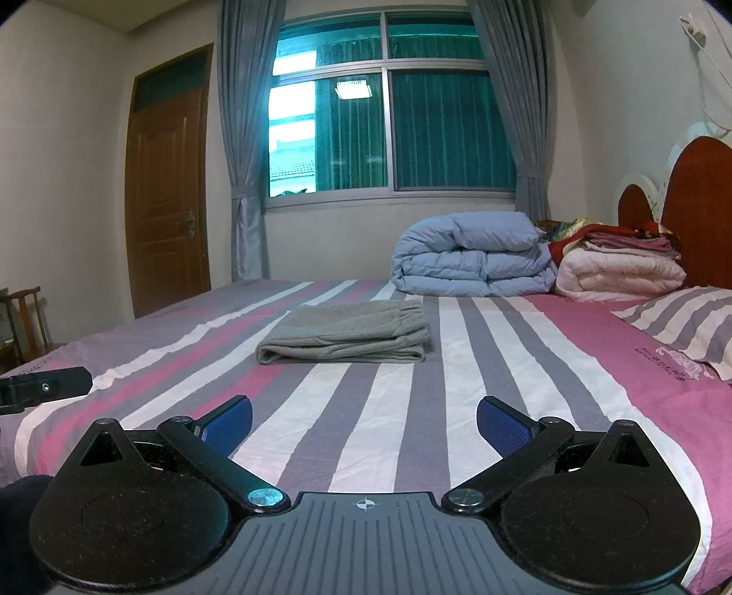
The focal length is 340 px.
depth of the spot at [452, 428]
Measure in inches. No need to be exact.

Maybe 14 inches.

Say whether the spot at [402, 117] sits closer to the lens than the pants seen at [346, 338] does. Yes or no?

no

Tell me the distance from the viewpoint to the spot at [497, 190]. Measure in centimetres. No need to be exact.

I'd estimate 186 centimetres.

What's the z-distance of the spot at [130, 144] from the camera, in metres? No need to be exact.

I'd say 1.99 metres.

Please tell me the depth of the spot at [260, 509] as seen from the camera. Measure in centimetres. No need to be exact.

5 centimetres from the camera.

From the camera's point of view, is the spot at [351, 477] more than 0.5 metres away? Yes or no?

no

